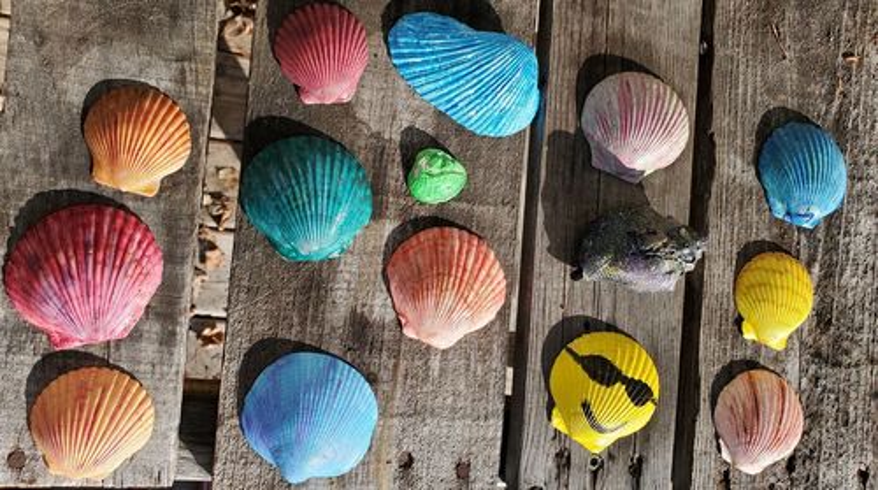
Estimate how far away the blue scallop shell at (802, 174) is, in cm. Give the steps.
Endpoints: (802, 120), (802, 228)
True size: about 5.7 cm
Size in the image = 228 - 120 = 108 px
Focal length: about 1080 px
Depth = focal length * true size / size in the image = 1080 * 5.7 / 108 = 57.0 cm
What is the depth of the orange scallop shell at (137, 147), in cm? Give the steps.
Endpoints: (142, 84), (142, 196)
True size: about 5.1 cm
Size in the image = 196 - 84 = 112 px
Depth = focal length * true size / size in the image = 1080 * 5.1 / 112 = 49.2 cm
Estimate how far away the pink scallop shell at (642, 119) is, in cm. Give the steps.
Endpoints: (635, 71), (635, 182)
True size: about 5.7 cm
Size in the image = 182 - 71 = 111 px
Depth = focal length * true size / size in the image = 1080 * 5.7 / 111 = 55.5 cm
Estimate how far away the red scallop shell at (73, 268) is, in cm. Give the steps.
Endpoints: (2, 275), (162, 275)
True size: about 7.3 cm
Size in the image = 162 - 2 = 160 px
Depth = focal length * true size / size in the image = 1080 * 7.3 / 160 = 49.3 cm
